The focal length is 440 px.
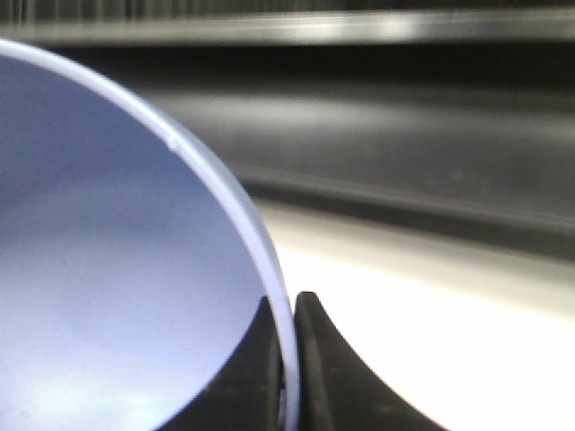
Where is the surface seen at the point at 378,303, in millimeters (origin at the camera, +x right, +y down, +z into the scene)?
(78, 87, 391)

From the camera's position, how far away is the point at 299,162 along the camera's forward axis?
13.90 inches

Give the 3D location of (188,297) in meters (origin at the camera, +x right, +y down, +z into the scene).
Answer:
(-0.033, 0.029, 0.141)

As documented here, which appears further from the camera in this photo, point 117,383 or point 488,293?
point 488,293

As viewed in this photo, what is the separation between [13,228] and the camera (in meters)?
0.141

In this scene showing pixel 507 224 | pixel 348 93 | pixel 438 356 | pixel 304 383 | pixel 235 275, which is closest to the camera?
pixel 304 383

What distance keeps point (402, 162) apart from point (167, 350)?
0.223 metres

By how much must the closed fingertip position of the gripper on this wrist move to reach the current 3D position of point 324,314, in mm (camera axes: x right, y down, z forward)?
(7, -7, -18)

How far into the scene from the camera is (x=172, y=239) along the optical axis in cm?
13.7

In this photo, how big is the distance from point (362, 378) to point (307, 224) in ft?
1.136

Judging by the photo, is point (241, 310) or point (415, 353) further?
point (415, 353)

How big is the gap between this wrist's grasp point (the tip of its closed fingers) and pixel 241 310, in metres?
0.024

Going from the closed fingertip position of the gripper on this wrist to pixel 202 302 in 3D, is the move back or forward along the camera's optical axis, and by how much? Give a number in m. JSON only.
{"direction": "forward", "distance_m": 0.022}

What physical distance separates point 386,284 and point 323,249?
66mm

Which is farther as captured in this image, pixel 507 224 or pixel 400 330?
pixel 400 330

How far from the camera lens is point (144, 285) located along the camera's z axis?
14.4 centimetres

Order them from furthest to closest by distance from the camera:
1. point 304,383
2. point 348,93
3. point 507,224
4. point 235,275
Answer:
point 348,93, point 507,224, point 235,275, point 304,383

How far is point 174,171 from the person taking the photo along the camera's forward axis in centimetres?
12.3

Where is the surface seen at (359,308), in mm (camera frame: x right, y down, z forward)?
(62, 93, 400)

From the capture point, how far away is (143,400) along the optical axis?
0.480 ft

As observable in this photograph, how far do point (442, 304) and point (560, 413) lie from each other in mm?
111

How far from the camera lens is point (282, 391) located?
85 millimetres

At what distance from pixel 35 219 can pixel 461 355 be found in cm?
33.3

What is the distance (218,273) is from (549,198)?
0.751 ft

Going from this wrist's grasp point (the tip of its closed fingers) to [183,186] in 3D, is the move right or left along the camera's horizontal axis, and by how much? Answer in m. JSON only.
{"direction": "left", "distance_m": 0.031}

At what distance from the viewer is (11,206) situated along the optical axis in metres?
0.138

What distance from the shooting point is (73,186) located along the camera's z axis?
137 mm
